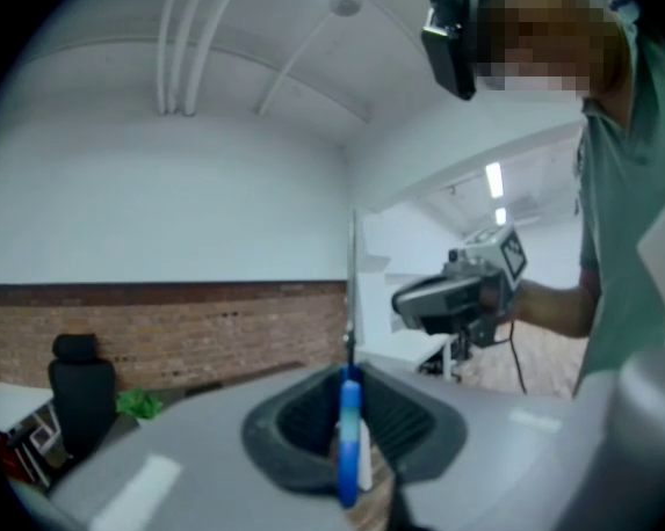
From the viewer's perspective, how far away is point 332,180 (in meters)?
1.732

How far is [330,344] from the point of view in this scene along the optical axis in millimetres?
1480

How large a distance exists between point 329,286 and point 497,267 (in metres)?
1.481

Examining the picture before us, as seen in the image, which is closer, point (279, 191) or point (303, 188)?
point (279, 191)

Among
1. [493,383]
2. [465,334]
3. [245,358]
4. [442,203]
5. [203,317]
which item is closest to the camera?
[465,334]

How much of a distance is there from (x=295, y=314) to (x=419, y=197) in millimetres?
3194

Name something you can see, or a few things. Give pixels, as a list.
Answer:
- thin blade (349,295)
- blue handle (347,438)
- black chair (78,387)

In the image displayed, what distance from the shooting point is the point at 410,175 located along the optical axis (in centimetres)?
126.0

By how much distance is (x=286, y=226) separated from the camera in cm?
132.2

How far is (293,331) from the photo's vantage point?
1.312 meters

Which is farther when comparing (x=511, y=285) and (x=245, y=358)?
(x=245, y=358)

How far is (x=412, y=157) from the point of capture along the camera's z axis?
123.1 centimetres

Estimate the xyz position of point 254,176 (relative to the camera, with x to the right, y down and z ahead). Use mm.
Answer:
(-601, -683, 1231)

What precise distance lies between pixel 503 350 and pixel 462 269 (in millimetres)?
3305

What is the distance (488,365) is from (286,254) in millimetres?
2845

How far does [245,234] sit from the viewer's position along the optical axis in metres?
1.122

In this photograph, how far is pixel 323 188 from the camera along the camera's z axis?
1634 millimetres

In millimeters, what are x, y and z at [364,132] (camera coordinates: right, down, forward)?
(324, -1453, 1640)
